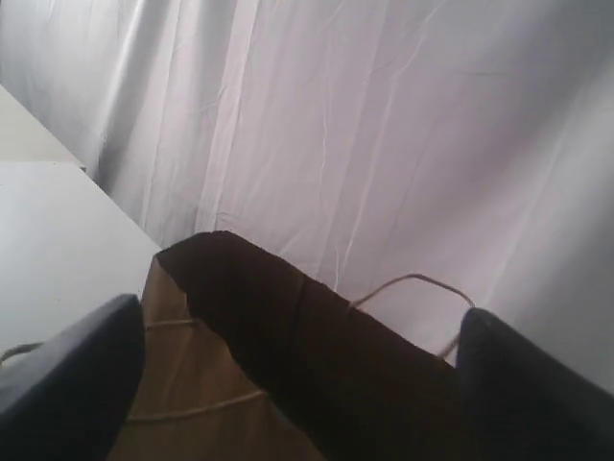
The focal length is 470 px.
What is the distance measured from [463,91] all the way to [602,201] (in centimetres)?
19.2

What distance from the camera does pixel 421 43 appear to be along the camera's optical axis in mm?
597

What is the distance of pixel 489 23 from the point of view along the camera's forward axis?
0.536 metres

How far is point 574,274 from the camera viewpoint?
477mm

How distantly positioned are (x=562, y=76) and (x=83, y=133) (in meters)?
1.307

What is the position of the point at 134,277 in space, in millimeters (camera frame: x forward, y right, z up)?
(789, -284, -110)

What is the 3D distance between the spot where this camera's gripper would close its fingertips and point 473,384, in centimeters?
4.1

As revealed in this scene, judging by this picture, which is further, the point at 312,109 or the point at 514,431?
the point at 312,109

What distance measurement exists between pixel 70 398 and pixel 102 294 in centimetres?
69.7

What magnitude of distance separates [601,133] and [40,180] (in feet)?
3.444

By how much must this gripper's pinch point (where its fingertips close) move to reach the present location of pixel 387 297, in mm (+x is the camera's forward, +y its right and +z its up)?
(519, 110, -85)

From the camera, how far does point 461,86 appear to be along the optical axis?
56.0 centimetres

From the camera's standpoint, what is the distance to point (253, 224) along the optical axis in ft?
2.768

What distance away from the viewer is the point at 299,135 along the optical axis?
2.474 ft

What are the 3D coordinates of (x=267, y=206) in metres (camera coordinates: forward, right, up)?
(0.815, -0.067, 0.008)

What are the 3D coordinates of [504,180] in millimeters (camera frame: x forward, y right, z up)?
(528, 220, 34)

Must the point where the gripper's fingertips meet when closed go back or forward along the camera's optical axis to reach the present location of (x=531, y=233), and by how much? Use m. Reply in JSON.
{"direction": "forward", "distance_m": 0.386}

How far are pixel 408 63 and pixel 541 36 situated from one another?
16.1 centimetres

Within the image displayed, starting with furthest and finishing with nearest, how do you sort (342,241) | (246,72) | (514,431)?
(246,72) → (342,241) → (514,431)

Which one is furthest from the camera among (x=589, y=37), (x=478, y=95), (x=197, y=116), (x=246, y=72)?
(x=197, y=116)

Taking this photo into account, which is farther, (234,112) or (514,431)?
(234,112)

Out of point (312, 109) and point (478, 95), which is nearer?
point (478, 95)

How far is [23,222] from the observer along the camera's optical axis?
86.1cm

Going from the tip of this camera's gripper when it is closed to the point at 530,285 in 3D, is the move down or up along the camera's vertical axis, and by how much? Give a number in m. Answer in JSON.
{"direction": "down", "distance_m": 0.048}

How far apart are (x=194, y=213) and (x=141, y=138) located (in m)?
0.295

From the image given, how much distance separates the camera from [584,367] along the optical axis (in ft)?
1.542

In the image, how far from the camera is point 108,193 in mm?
1275
